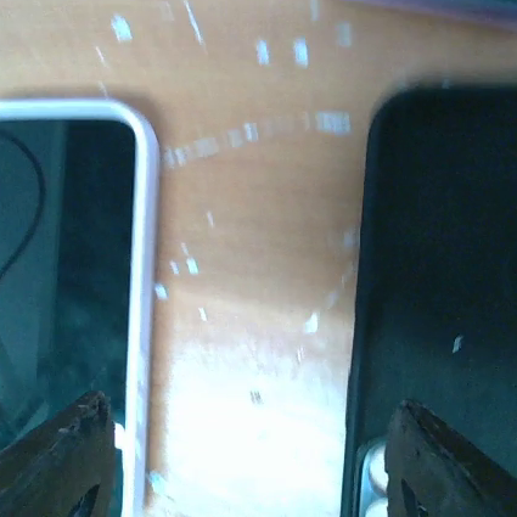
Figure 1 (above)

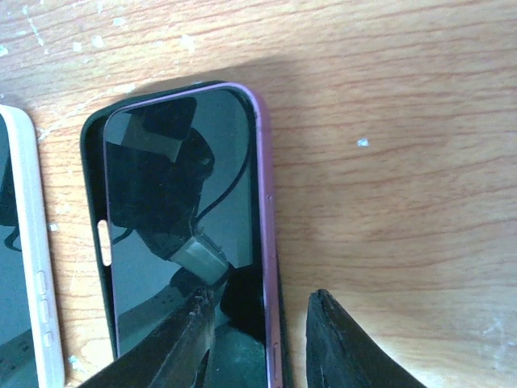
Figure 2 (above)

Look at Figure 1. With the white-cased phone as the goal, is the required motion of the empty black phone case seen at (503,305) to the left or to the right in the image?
Left.
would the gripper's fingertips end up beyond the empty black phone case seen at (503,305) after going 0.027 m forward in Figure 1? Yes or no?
No.
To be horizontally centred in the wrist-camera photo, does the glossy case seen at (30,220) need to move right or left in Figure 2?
Right.
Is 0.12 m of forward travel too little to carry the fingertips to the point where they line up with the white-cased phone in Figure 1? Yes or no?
No.
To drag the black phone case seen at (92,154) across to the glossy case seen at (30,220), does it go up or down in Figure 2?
Down.
